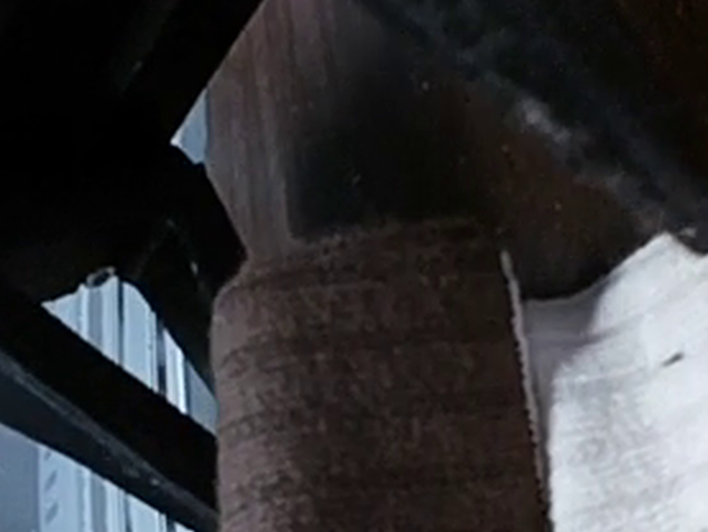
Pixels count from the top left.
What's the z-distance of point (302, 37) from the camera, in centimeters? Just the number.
17.8
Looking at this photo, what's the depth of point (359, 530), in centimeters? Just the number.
7.9
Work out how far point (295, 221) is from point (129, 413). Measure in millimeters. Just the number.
67
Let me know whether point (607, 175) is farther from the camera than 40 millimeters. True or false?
true
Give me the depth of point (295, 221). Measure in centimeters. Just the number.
16.6
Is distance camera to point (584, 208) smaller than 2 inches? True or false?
false
